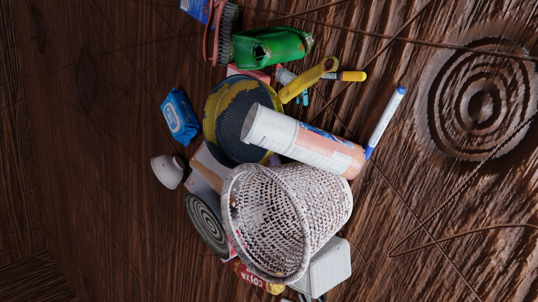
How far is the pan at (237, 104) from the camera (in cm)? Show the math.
Edges: (328, 56), (246, 162)
Physical span ≈ 26.2 cm
Span in pixels = √((328 - 246)² + (162 - 56)²) = 134 px
Focal length ≈ 390 px
Depth = focal length · physical span / span in pixels = 390 · 26.2 / 134 = 76.3 cm
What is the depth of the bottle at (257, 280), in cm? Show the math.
Edges: (230, 262), (281, 293)
Physical span ≈ 15.6 cm
Span in pixels = √((281 - 230)² + (293 - 262)²) = 60 px
Depth = focal length · physical span / span in pixels = 390 · 15.6 / 60 = 101.4 cm
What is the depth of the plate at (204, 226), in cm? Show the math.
Edges: (185, 192), (230, 257)
Physical span ≈ 17.9 cm
Span in pixels = √((230 - 185)² + (257 - 192)²) = 79 px
Depth = focal length · physical span / span in pixels = 390 · 17.9 / 79 = 88.4 cm
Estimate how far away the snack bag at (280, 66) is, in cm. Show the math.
Edges: (277, 63), (299, 97)
Physical span ≈ 8.2 cm
Span in pixels = √((299 - 277)² + (97 - 63)²) = 40 px
Depth = focal length · physical span / span in pixels = 390 · 8.2 / 40 = 79.9 cm
